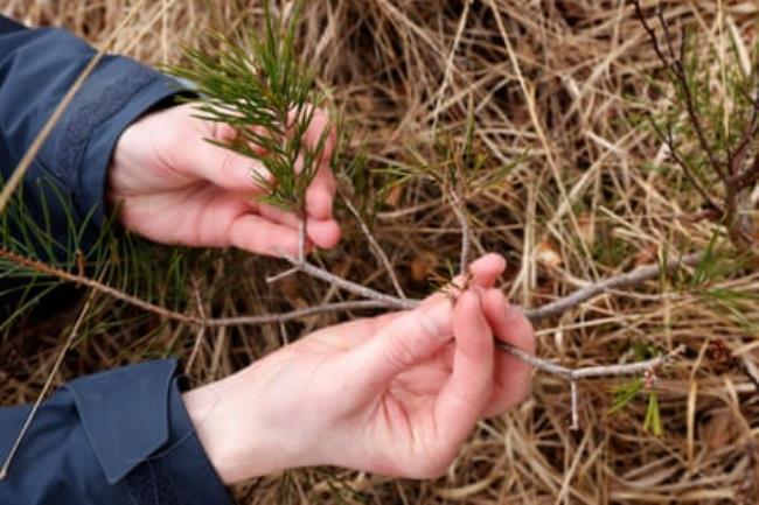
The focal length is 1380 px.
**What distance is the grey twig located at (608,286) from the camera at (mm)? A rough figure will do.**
730

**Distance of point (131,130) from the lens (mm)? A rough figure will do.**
794

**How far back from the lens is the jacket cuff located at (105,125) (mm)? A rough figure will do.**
806

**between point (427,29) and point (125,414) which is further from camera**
point (427,29)

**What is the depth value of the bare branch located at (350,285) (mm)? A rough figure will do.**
719

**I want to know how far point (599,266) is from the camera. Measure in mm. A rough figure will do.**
858

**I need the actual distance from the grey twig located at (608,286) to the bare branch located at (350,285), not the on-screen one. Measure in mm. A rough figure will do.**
137

